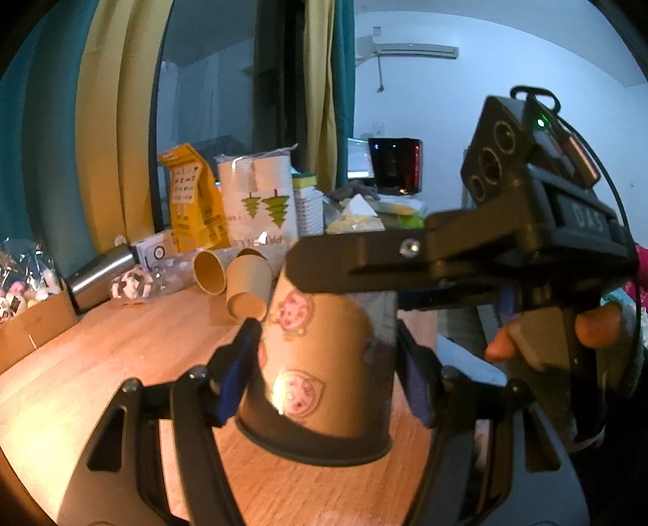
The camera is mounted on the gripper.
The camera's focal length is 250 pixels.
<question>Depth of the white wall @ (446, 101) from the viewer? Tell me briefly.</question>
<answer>Along the camera's viewing axis, the white wall @ (446, 101) is 166.8 cm out.</answer>
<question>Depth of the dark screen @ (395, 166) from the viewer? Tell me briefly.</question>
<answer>Along the camera's viewing axis, the dark screen @ (395, 166) is 184.6 cm out.</answer>
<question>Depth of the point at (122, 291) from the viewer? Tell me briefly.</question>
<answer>Along the camera's viewing axis, the point at (122, 291) is 30.9 cm out.</answer>
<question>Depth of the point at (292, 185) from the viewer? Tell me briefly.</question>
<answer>Along the camera's viewing axis, the point at (292, 185) is 49.2 cm out.</answer>
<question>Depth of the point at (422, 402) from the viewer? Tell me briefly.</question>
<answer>Along the camera's viewing axis, the point at (422, 402) is 6.8 cm out.</answer>
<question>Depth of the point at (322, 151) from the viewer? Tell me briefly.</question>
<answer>Along the camera's viewing axis, the point at (322, 151) is 120.9 cm out.</answer>
